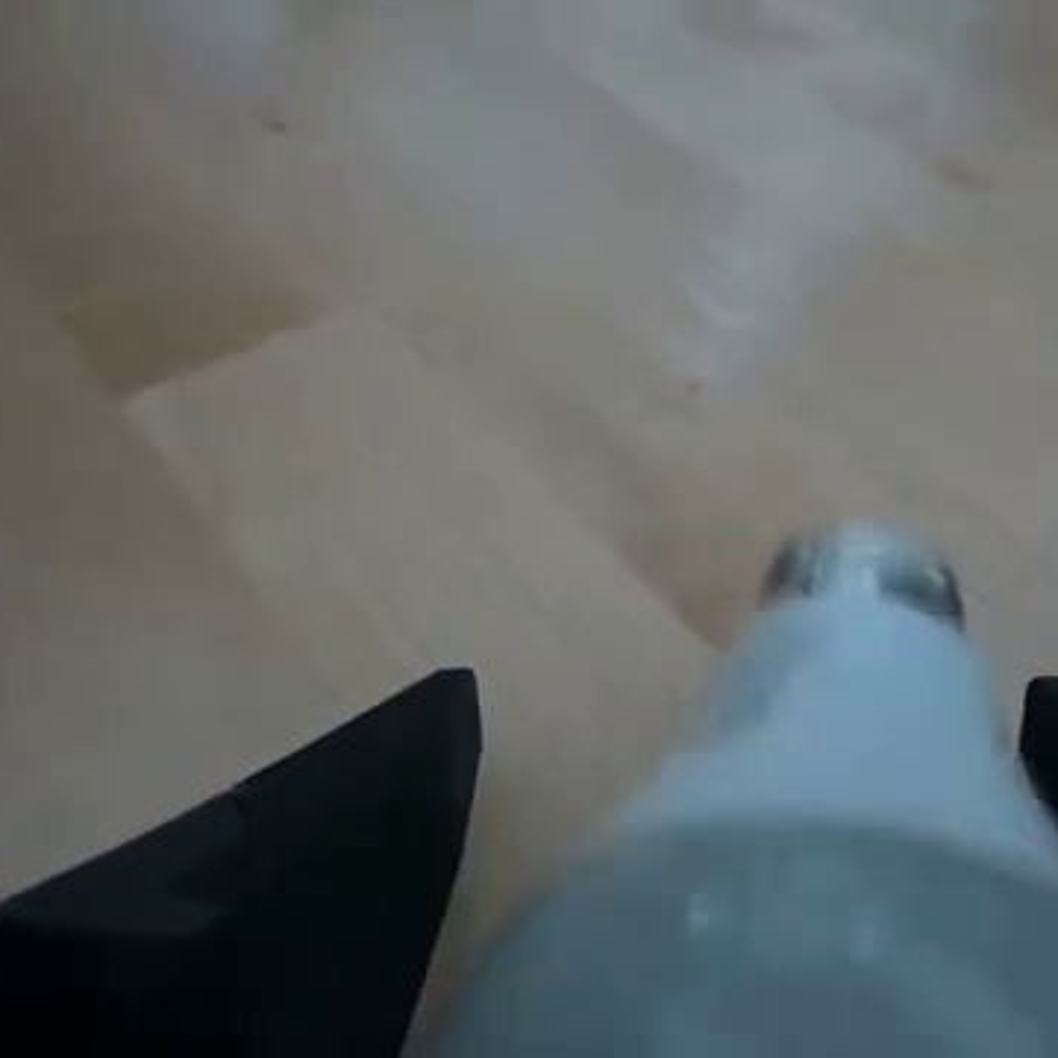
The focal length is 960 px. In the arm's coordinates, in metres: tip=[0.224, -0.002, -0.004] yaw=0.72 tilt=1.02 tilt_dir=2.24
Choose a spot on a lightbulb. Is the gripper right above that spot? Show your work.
Lightbulb: pixel (853, 794)
Going straight down, the gripper lands at: (740, 745)
Gap right in the image ≈ 0.002 m
Gap up in the image ≈ -0.023 m
Image right, in the arm's axes = (cos(yaw), sin(yaw)) = (cos(0.72), sin(0.72)) = (0.752, 0.659)
Image up, in the arm's axes = (-sin(yaw), cos(yaw)) = (-0.659, 0.752)
Move = gap right × image right + gap up × image up = 0.002 × (0.752, 0.659) + (-0.023) × (-0.659, 0.752) = (0.017, -0.016) m
Goal = tip + move = (0.224, -0.002) + (0.017, -0.016) = (0.241, -0.018) m
Length of the move = √(0.017² + (-0.016)²) = 0.023 m
Lined up (within 0.02 m)? 0.023 ≥ 0.02, so no
